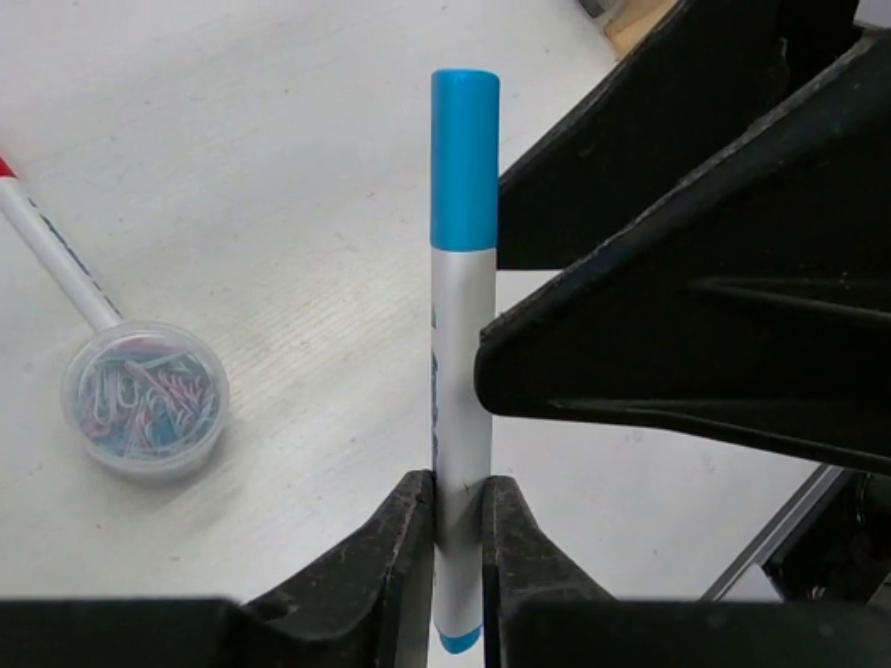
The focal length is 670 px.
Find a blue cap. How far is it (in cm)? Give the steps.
Pixel: (462, 94)
Endpoints: (465, 70), (465, 251)
Apparent span = 251 - 70 = 181 px
Actual span: about 3.0 cm
Distance = focal length * actual span / apparent span = 670 * 3.0 / 181 = 11.1 cm
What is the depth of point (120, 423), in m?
0.260
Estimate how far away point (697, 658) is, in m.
0.032
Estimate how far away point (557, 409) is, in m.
0.106
